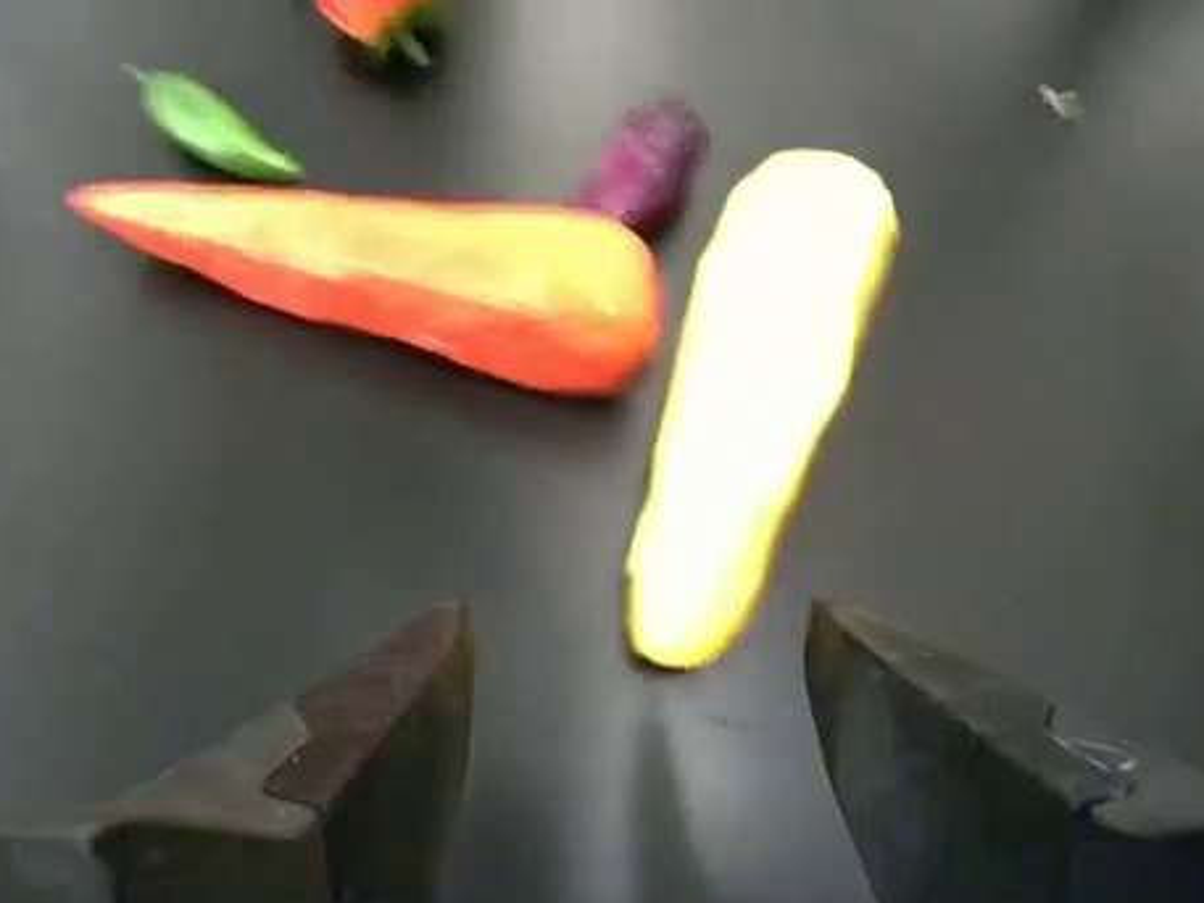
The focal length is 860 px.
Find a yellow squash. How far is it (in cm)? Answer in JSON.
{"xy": [796, 261], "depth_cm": 18.4}
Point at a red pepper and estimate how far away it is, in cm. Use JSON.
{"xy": [509, 288], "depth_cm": 18.5}
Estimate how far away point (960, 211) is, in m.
0.237
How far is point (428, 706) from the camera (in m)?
0.083
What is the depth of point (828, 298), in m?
0.182
